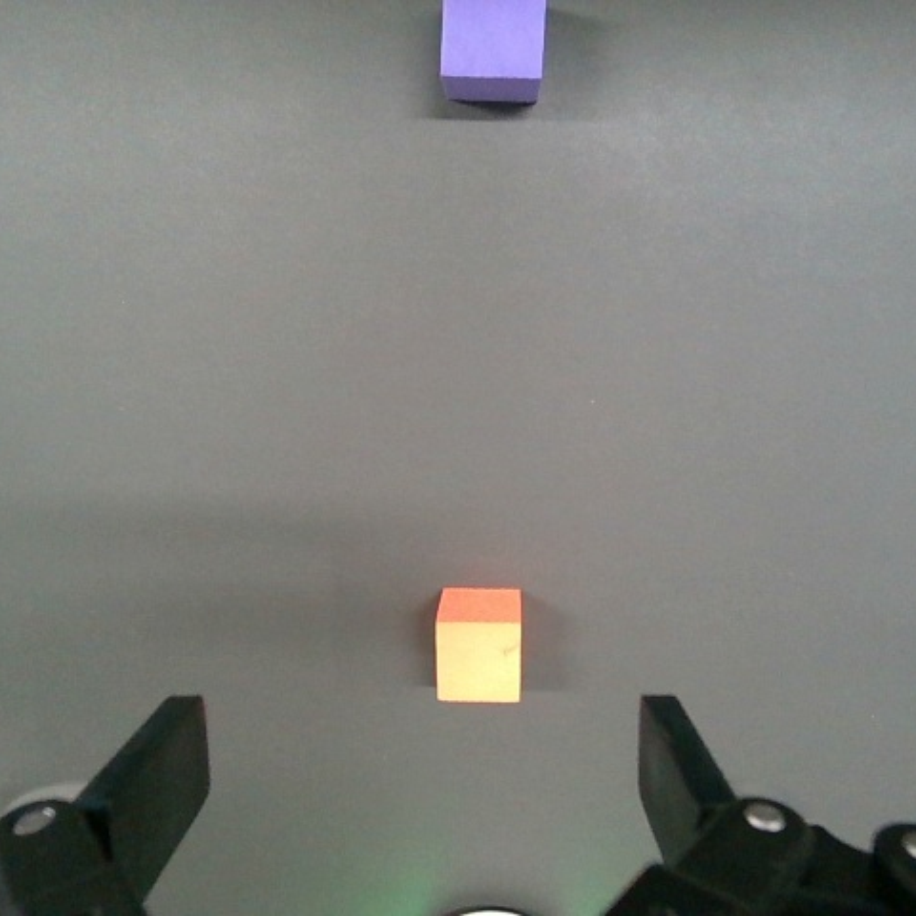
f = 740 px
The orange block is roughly 6.3 centimetres across.
